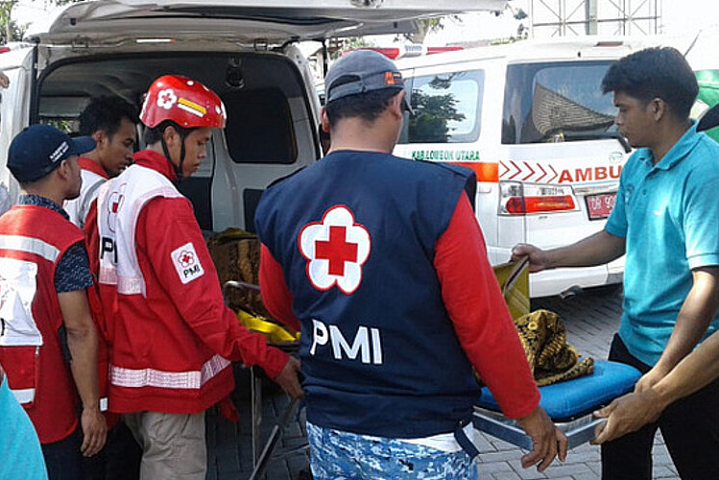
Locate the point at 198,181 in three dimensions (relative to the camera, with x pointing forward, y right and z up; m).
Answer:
(5.52, -1.20, 0.43)

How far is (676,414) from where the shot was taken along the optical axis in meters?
2.61

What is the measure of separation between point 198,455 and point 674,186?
75.0 inches

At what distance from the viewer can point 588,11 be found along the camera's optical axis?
26123 mm

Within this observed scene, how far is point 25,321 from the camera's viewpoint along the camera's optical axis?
7.74 ft

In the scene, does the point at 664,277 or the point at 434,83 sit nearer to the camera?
the point at 664,277

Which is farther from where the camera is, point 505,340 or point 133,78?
point 133,78

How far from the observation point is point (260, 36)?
4.12 metres

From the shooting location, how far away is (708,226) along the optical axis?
235cm

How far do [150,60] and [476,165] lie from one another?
2.94m

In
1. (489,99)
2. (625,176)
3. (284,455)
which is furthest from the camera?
(489,99)

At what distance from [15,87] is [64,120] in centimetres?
245

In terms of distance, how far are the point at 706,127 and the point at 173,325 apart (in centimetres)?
184

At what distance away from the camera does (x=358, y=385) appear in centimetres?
196

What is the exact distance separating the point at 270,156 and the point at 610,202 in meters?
2.79

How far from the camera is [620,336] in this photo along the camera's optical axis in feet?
9.24

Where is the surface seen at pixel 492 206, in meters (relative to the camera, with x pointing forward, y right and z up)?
(5.99, 1.05, 0.26)

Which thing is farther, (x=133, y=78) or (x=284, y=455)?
(x=133, y=78)

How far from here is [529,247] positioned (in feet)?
9.67

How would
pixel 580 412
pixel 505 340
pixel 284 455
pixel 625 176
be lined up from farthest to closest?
pixel 284 455 > pixel 625 176 > pixel 580 412 > pixel 505 340

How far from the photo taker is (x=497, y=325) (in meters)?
1.84

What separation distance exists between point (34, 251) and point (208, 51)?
6.74 ft

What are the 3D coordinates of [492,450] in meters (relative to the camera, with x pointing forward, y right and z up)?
(4.37, 0.76, -1.20)
